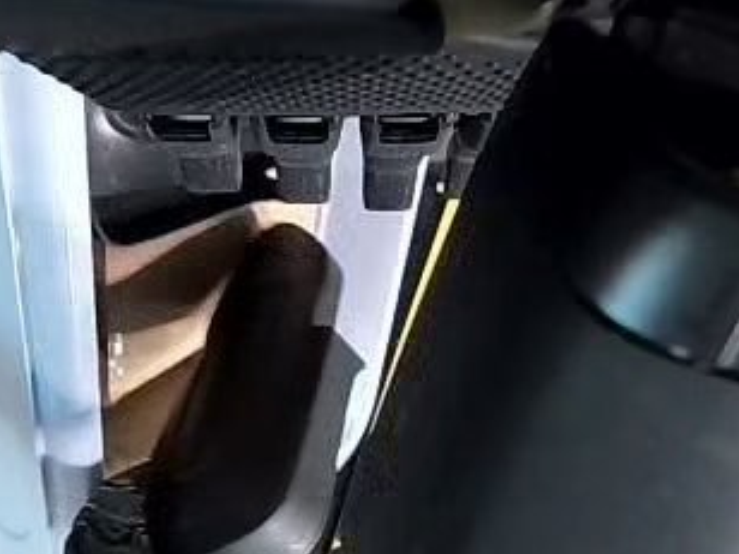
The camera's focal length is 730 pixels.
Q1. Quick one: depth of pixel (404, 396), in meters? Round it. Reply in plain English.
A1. The distance from the camera to pixel (404, 396) is 0.08 meters.

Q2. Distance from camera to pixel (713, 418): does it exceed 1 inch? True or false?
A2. true

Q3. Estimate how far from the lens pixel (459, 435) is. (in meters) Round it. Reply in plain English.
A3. Pixel (459, 435) has a depth from the camera of 0.07 meters.

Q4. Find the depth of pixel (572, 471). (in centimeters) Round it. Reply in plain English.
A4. Pixel (572, 471) sits 6 centimeters from the camera.

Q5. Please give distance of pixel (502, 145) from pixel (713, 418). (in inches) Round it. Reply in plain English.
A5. A straight line from pixel (502, 145) to pixel (713, 418) would be 1 inch long.

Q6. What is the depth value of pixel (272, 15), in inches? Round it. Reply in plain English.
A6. Measured from the camera, pixel (272, 15) is 2 inches away.

